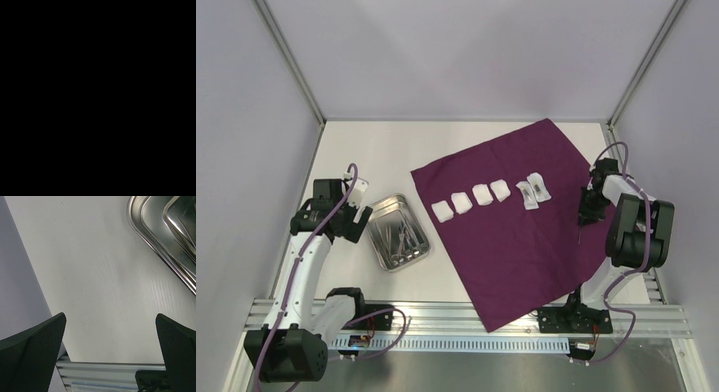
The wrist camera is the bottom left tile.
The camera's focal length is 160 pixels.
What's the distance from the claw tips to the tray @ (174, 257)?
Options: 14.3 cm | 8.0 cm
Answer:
14.3 cm
